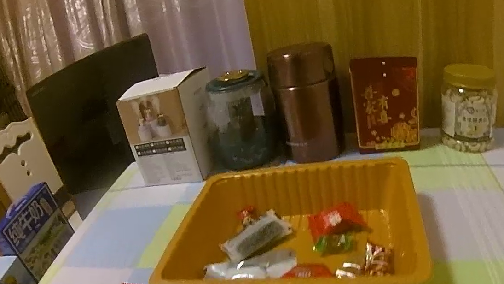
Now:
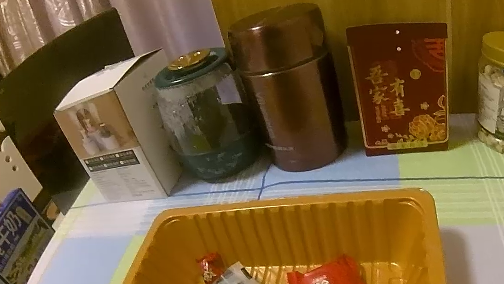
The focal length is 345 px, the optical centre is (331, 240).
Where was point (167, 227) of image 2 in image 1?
[218, 186]
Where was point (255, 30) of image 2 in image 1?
[286, 57]
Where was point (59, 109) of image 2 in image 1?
[122, 99]
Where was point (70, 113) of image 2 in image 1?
[133, 104]
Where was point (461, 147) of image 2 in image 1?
[429, 148]
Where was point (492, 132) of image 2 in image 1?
[452, 135]
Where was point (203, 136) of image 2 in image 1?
[239, 132]
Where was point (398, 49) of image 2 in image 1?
[384, 74]
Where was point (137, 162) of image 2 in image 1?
[184, 148]
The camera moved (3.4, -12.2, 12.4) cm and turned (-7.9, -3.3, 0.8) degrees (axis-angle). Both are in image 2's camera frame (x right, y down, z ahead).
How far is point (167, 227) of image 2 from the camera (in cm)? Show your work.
Match in image 1: (218, 186)
Lens distortion: too large to triangulate
Estimated depth ≈ 31.8 cm
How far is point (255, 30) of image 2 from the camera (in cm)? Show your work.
Match in image 1: (286, 57)
Lens distortion: too large to triangulate
Estimated depth ≈ 30.5 cm
